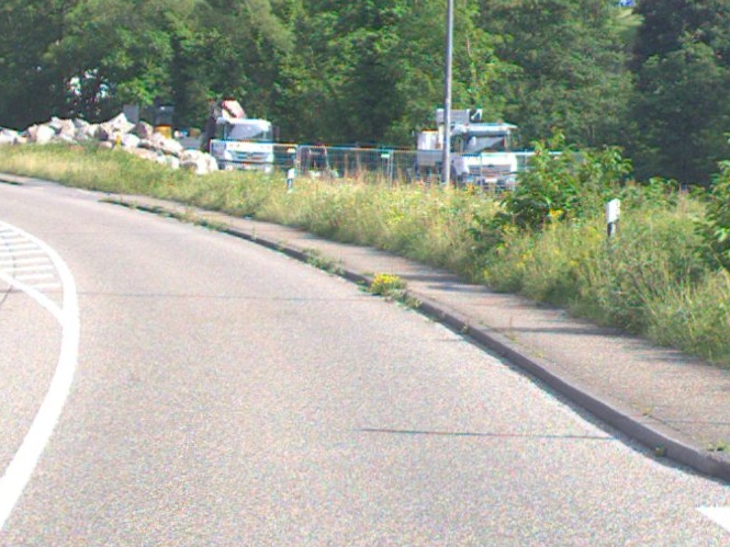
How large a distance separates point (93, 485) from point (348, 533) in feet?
10.3

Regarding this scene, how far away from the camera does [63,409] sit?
25.6 metres

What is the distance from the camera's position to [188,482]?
1941cm

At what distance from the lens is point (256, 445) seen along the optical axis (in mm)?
22057

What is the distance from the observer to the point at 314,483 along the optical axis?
19379 millimetres

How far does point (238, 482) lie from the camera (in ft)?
63.5

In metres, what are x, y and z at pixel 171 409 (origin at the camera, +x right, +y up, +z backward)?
(-1.31, -0.91, -25.53)

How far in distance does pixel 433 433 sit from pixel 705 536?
6.71 meters

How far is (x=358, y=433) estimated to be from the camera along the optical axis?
22978mm

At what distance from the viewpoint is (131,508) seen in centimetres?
1803

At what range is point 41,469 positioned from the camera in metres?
20.4

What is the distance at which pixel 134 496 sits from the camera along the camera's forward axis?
18.8 meters

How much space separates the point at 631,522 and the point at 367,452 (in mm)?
4436

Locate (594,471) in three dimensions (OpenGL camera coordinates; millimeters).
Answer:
(1221, -1047, -19996)

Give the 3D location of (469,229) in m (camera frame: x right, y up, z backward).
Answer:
(1.48, 0.62, -53.64)
